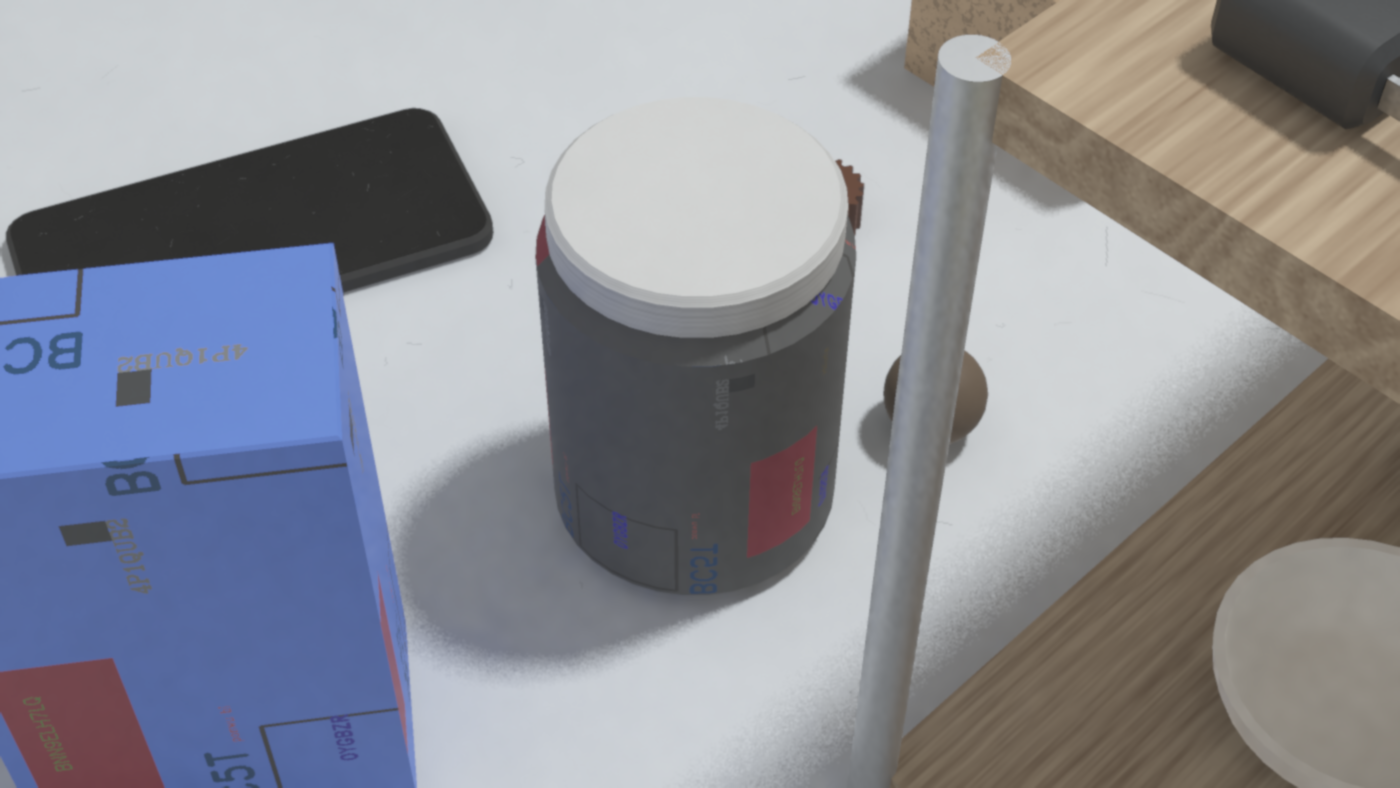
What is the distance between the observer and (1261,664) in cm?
53.6

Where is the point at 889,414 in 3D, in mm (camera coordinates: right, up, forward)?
(59, -6, 604)

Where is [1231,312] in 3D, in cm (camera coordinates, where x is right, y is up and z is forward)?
(17.8, 2.7, 65.2)

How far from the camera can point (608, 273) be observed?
1.596 ft

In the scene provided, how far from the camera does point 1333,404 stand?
60.6 cm

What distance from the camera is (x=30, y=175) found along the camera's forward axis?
0.693 metres

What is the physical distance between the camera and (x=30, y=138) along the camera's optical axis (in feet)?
2.314

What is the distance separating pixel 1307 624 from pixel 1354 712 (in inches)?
1.09

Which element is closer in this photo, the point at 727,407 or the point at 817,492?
the point at 727,407

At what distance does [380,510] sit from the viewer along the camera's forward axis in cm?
51.1

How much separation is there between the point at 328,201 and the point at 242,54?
3.91 inches

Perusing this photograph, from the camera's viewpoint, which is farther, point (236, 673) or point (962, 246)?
point (236, 673)

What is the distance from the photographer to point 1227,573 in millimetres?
564

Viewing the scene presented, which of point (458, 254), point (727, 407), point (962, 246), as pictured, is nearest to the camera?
point (962, 246)

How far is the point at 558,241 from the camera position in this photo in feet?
1.626

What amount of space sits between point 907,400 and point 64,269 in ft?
1.175

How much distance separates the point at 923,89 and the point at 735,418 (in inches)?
10.12

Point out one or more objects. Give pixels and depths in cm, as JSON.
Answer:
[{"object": "phone", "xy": [279, 199], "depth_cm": 67.3}]
